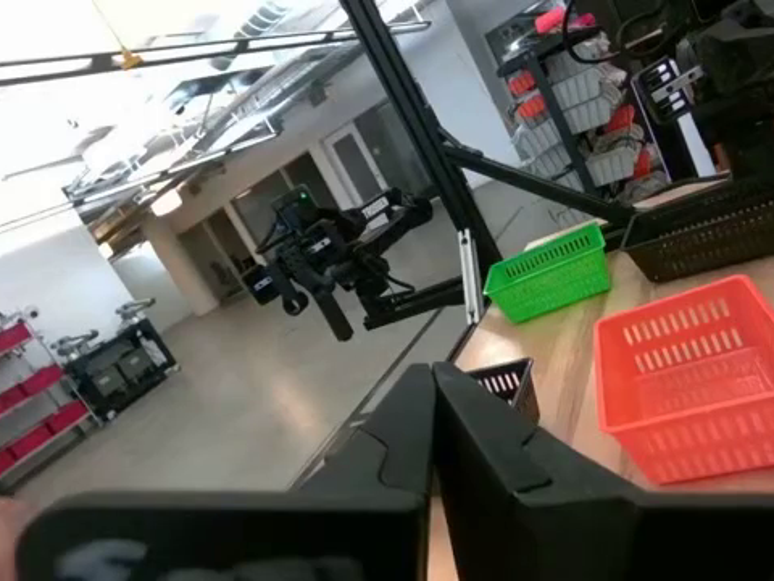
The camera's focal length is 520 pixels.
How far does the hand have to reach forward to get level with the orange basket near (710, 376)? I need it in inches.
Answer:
about 9.2 inches
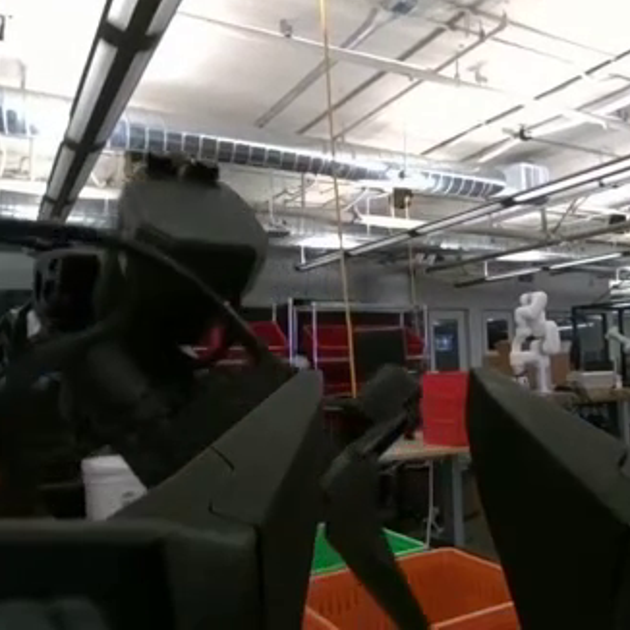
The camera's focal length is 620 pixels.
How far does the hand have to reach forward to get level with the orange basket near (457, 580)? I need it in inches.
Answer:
about 10.3 inches
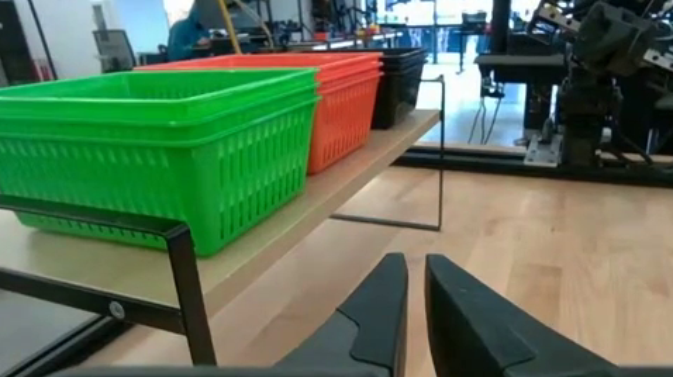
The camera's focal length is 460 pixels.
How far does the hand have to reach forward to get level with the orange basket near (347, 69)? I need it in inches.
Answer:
about 9.2 inches
